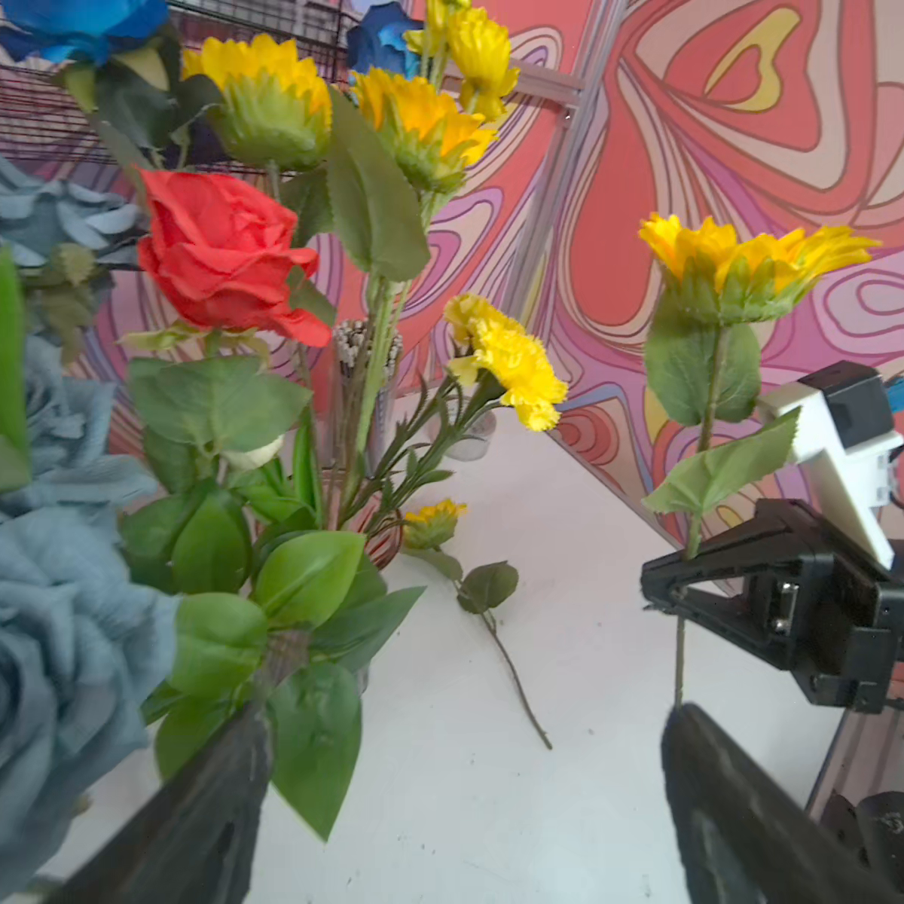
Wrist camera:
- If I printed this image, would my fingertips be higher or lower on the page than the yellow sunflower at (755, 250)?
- lower
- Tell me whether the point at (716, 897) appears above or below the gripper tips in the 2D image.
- below
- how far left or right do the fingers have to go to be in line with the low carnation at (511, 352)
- right 1.0 inches
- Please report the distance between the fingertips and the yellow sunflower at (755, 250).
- 8.1 inches
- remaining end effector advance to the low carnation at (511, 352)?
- 8.1 inches
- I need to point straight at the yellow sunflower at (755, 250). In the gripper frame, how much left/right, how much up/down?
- right 4.7 inches, up 2.4 inches
